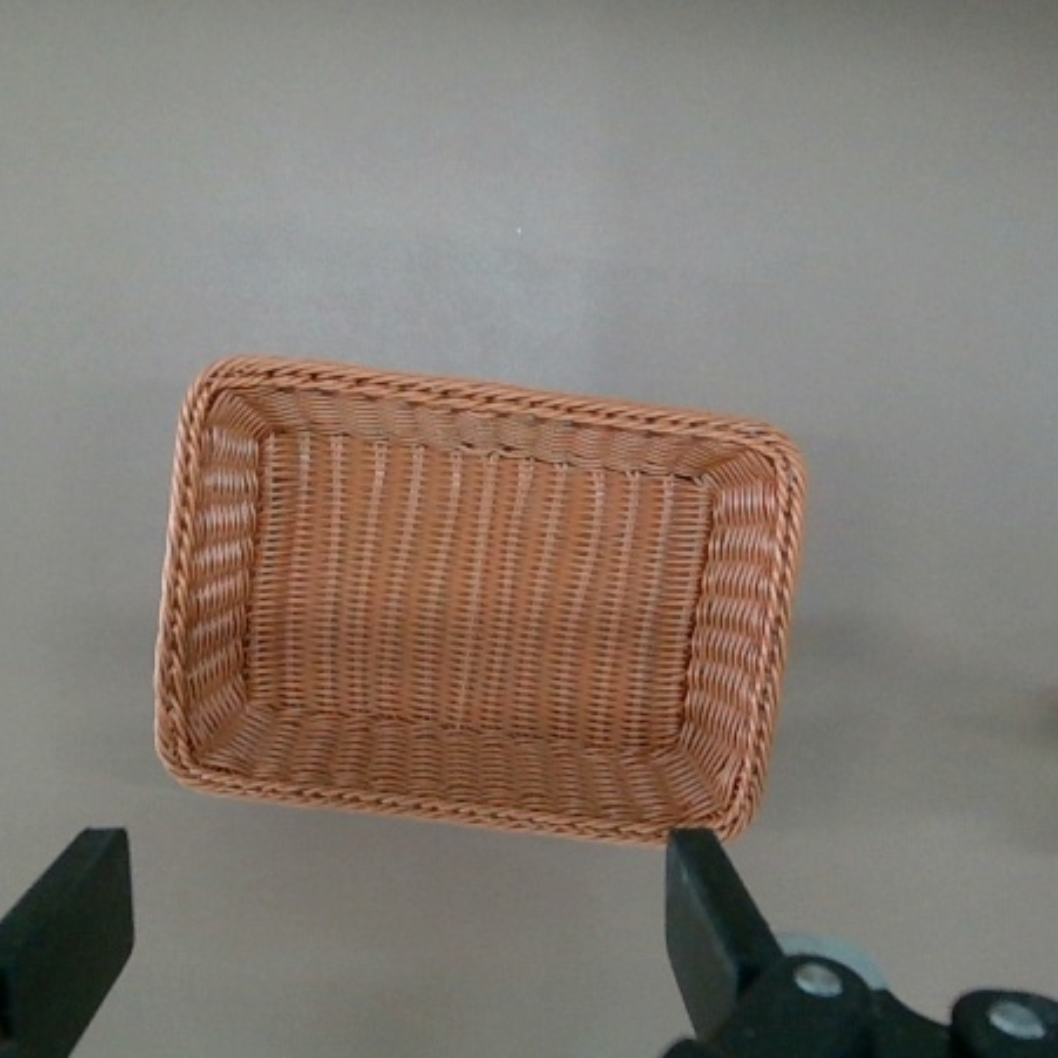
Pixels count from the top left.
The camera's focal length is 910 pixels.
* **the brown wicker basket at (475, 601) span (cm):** 34.0
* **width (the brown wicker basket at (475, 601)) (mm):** 242
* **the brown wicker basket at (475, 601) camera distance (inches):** 22.0
